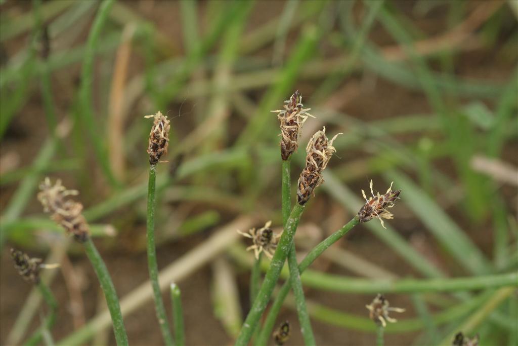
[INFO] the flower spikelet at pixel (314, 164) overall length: 0.012 m.
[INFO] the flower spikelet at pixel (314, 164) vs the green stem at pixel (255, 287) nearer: The flower spikelet.
